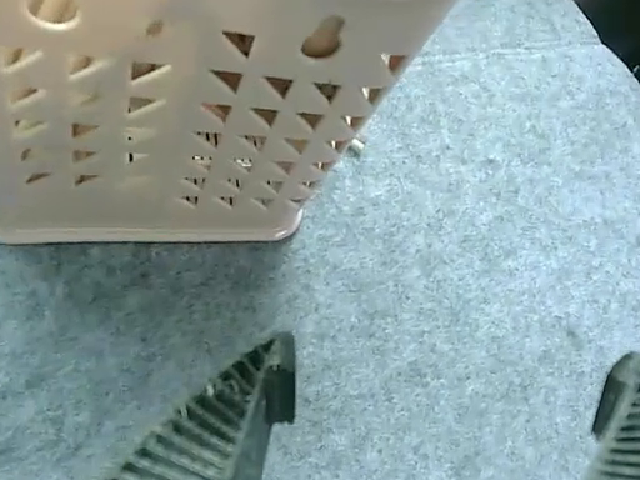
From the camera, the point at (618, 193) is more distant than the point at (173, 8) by 9 inches.
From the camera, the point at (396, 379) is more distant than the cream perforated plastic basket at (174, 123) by 3 inches.
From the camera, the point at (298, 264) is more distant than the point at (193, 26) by 5 inches.
